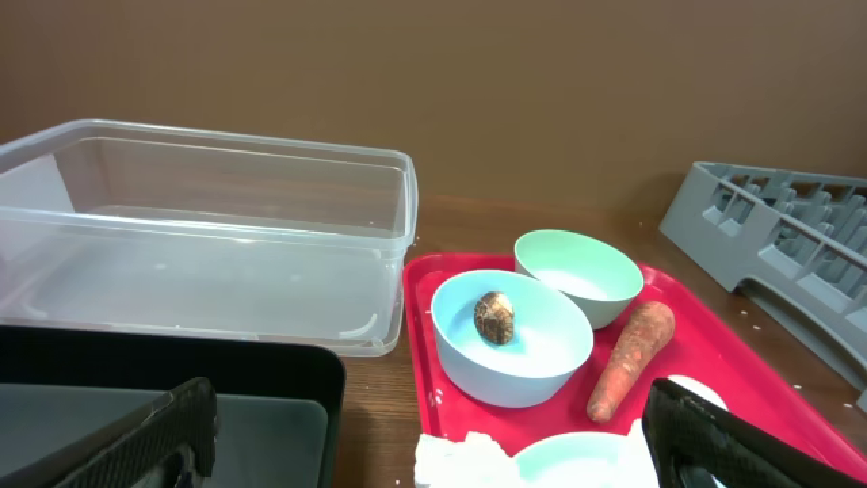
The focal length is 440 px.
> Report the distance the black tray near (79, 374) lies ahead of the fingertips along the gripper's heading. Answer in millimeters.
Around 139 millimeters
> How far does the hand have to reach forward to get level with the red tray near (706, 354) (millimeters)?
Around 238 millimeters
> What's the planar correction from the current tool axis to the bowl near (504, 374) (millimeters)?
Right 44 millimeters, down 121 millimeters
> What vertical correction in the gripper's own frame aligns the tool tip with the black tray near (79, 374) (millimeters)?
Down 121 millimeters
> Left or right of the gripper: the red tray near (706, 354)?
Right
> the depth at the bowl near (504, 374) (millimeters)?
Around 275 millimeters
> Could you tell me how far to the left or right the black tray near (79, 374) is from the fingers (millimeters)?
Left 223 millimeters
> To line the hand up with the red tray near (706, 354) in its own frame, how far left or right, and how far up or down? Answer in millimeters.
Right 244 millimeters, down 187 millimeters
